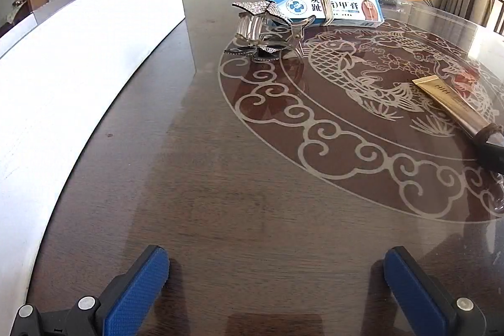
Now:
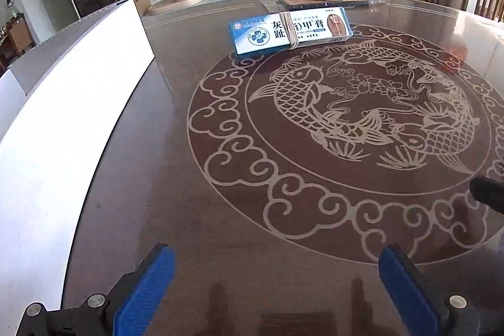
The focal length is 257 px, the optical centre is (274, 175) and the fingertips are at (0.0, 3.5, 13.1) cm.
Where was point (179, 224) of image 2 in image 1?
[202, 155]
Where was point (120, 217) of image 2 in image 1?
[134, 145]
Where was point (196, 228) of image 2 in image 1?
[222, 160]
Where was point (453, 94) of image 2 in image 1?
[474, 86]
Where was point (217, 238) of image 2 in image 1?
[246, 172]
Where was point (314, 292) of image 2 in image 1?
[353, 234]
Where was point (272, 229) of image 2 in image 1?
[307, 166]
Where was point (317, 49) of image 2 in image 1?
[349, 29]
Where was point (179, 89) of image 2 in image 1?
[210, 43]
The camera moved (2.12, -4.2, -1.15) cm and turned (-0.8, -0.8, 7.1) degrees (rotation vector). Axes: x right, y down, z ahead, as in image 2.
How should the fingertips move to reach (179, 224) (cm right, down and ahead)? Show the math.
Match in image 1: (202, 155)
Lens distortion: small
Corrected for the turn = (202, 155) rotated by (0.8, 0.8, -7.1) degrees = (204, 160)
Disparity in y = 160 − 224 = -64 px
Pixels from centre = 160 − 175 = -15 px
Depth = (focal length × move down − pixels from centre × move ahead) / disparity = (257 × (-4.2) − (-15) × (-1.15)) / (-64) = (-1079.4 − 17.25) / (-64) = -1096.65 / (-64) = 17.1 cm
Right of the camera ≈ -6.8 cm
Down from the camera ≈ 3.5 cm
From the fingertips = (right, down, depth) − fingertips = (-6.8, 3.5, 17.1) − (0.0, 3.5, 13.1) = (-6.8, 0.0, 4.0) cm
Between the fingers? no
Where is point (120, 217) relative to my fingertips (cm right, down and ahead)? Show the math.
Match in image 1: (134, 145)
Lens distortion: too large to triangulate
Depth ≈ 16.9 cm
Right of the camera ≈ -11.7 cm
Down from the camera ≈ 3.2 cm
From the fingertips = (right, down, depth) − fingertips = (-11.7, 3.2, 16.9) − (0.0, 3.5, 13.1) = (-11.7, -0.3, 3.8) cm
Between the fingers? no
